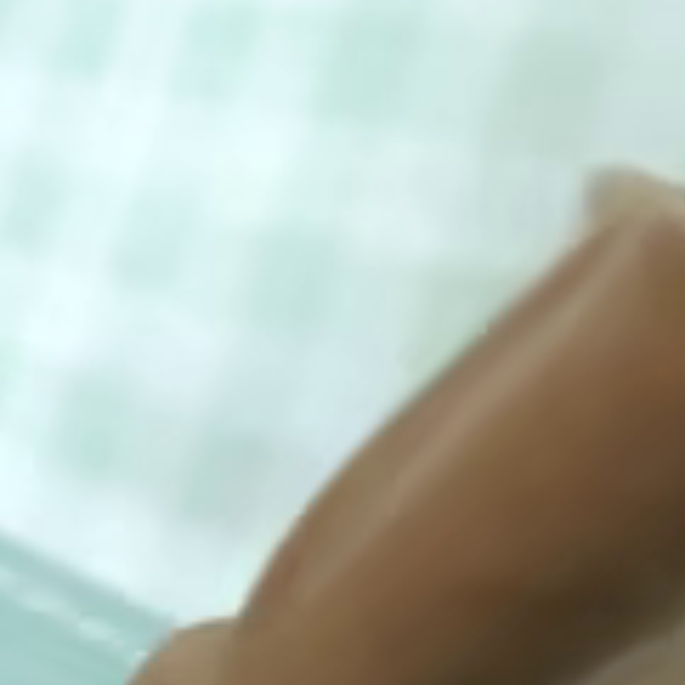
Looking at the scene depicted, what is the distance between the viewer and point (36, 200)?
0.59 meters

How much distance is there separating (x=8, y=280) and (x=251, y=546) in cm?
18.8

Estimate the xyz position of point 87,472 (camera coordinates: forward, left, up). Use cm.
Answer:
(55.8, 11.1, -5.6)

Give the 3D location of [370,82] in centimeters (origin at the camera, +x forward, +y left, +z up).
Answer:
(49.3, -1.0, 9.5)

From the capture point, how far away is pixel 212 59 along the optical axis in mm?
537

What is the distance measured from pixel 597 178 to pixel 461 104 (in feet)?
0.19

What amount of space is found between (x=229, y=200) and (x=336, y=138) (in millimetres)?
55

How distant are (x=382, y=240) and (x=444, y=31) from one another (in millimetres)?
75

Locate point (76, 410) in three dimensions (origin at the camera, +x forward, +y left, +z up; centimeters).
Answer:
(56.7, 11.7, -2.9)

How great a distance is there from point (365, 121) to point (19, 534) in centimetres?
24.4

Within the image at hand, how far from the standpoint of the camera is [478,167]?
0.47 meters

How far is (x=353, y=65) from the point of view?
1.633ft

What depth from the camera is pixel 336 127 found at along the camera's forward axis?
0.50 m

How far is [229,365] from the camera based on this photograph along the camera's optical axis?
520 mm

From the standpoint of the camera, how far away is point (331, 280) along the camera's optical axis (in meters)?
0.50

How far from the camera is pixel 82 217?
22.58 inches

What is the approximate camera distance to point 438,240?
1.546ft

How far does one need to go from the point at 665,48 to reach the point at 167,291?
0.708ft

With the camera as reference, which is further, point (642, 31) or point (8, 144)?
point (8, 144)
